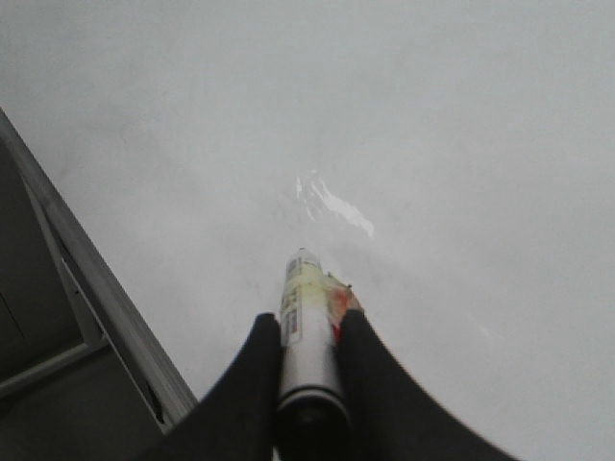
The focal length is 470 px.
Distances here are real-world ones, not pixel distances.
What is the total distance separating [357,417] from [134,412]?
1248 millimetres

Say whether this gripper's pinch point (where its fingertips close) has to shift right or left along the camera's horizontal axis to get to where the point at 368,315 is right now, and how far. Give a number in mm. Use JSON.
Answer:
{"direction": "right", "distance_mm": 27}

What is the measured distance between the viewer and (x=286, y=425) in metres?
0.082

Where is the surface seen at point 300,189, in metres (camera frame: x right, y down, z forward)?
(-0.006, -0.018, 0.269)

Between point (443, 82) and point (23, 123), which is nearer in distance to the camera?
point (443, 82)

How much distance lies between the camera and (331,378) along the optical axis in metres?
0.089

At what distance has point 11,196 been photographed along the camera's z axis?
855 mm

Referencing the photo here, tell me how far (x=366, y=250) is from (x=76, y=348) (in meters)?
1.174

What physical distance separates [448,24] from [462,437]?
0.225 metres

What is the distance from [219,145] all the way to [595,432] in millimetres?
251

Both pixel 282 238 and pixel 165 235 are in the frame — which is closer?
pixel 282 238

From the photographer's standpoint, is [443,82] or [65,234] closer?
[443,82]

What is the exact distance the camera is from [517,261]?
0.654 feet

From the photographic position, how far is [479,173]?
21.6 cm

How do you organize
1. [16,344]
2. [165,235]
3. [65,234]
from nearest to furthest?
1. [165,235]
2. [65,234]
3. [16,344]

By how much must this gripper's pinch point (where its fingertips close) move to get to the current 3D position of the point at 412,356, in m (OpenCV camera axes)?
(0.045, 0.030, 0.096)

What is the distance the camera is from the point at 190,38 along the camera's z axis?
357 millimetres

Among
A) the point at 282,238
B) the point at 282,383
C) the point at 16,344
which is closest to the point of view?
the point at 282,383

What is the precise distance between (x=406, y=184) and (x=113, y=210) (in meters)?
0.234

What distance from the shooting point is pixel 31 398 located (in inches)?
45.83

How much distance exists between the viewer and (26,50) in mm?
510

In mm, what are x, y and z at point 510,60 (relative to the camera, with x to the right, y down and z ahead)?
(93, -75, 221)

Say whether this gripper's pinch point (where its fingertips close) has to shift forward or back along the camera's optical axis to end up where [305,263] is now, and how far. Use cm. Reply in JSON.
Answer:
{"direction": "forward", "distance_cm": 3.4}

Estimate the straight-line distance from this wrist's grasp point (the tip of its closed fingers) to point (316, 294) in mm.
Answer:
14

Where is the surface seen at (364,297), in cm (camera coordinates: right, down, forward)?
(2.6, 3.8, 23.3)

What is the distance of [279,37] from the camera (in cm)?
30.6

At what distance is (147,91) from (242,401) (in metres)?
0.345
